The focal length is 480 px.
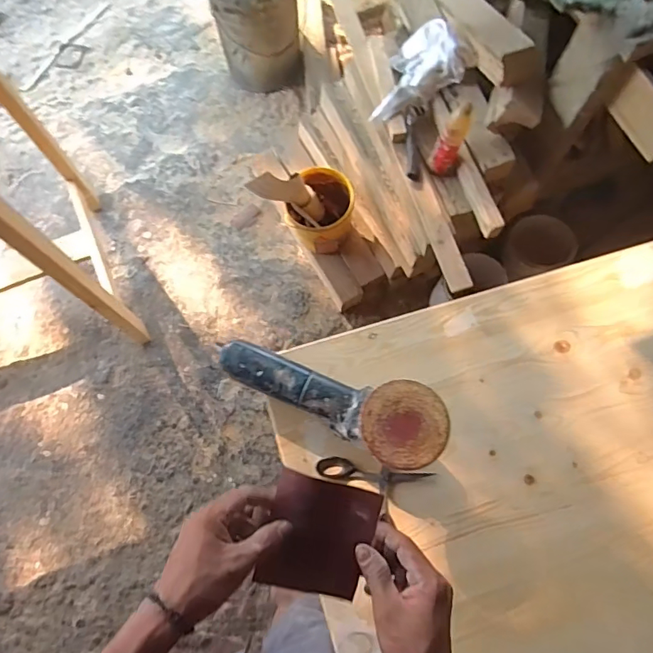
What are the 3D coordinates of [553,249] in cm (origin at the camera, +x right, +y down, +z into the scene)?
(61.3, -20.8, 130.5)

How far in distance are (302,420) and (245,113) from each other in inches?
56.92

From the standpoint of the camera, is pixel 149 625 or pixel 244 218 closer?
pixel 149 625

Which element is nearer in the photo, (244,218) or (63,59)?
(244,218)

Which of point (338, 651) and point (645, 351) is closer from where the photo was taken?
point (338, 651)

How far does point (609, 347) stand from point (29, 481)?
4.674 feet

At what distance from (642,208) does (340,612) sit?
5.595 feet

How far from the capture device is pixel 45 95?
1804 millimetres

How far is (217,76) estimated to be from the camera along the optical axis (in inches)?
70.87

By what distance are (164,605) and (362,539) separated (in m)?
0.183

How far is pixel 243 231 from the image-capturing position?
157.6 centimetres

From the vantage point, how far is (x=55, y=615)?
1.237 m

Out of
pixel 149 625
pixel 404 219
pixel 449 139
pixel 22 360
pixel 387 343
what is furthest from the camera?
pixel 22 360

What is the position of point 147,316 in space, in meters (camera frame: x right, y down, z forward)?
(-0.549, -0.032, 1.485)

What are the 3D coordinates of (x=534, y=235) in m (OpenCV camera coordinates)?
(0.567, -0.250, 1.320)

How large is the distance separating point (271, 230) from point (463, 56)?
29.06 inches

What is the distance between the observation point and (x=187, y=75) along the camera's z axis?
1842 millimetres

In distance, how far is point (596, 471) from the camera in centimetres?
62.7

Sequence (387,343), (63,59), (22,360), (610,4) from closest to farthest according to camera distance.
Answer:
(387,343), (610,4), (22,360), (63,59)

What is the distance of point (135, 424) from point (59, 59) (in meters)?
1.516

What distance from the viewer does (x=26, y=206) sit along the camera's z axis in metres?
1.596

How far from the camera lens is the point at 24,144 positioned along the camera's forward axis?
5.639 feet

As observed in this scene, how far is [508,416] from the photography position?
2.150ft
